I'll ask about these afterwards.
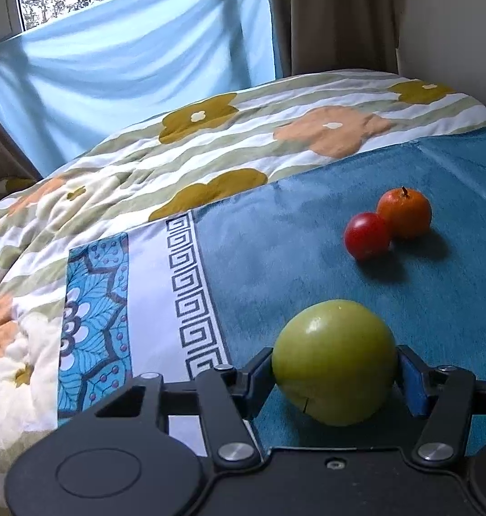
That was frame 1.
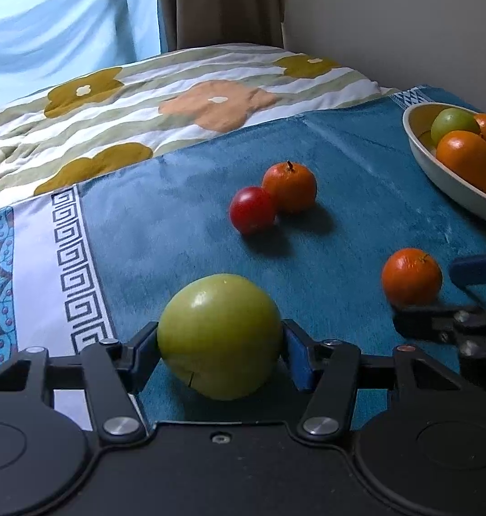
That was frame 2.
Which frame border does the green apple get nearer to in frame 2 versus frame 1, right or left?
left

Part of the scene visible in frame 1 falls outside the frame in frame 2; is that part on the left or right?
left

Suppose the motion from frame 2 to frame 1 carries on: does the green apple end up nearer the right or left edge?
right

